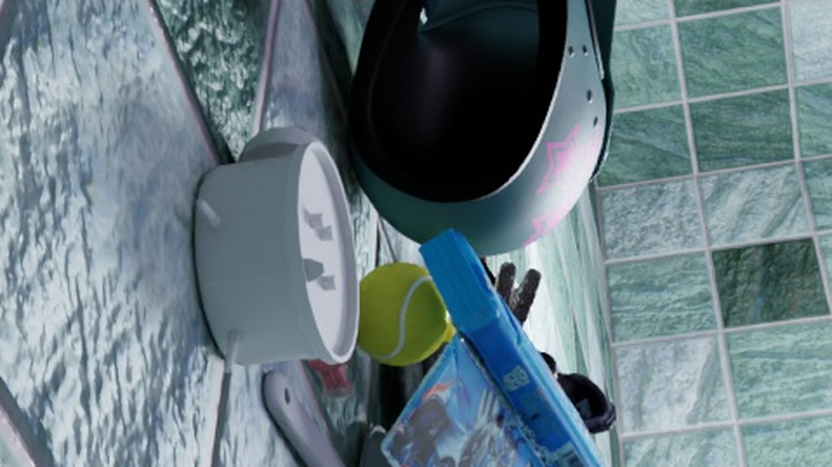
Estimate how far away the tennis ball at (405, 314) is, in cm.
101.3
